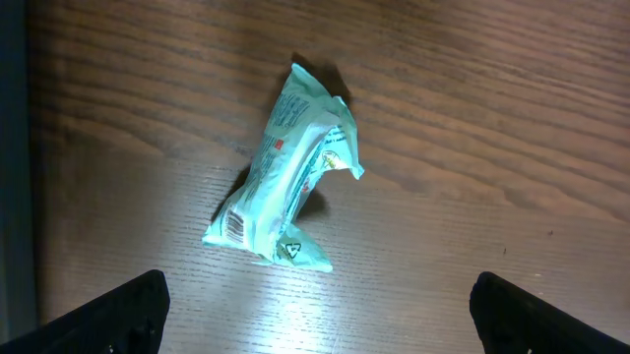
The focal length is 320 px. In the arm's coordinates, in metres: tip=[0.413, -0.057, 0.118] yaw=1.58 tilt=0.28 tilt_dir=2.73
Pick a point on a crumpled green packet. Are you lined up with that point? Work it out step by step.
Crumpled green packet: pixel (290, 172)
Where the gripper would land: (298, 210)
Error right in the picture: about -0.004 m
Error up in the picture: about 0.020 m
Picture right, in the arm's axes = (cos(yaw), sin(yaw)) = (cos(1.58), sin(1.58)) = (-0.009, 1.000)
Picture up, in the arm's axes = (-sin(yaw), cos(yaw)) = (-1.000, -0.009)
Move = error right * picture right + error up * picture up = -0.004 * (-0.009, 1.000) + 0.020 * (-1.000, -0.009) = (-0.020, -0.004) m
Target = tip + move = (0.413, -0.057) + (-0.020, -0.004) = (0.393, -0.061) m
Length of the move = sqrt((-0.020)^2 + (-0.004)^2) = 0.02040 m
Lined up (within 0.02 m)? 0.02040 >= 0.02, so no
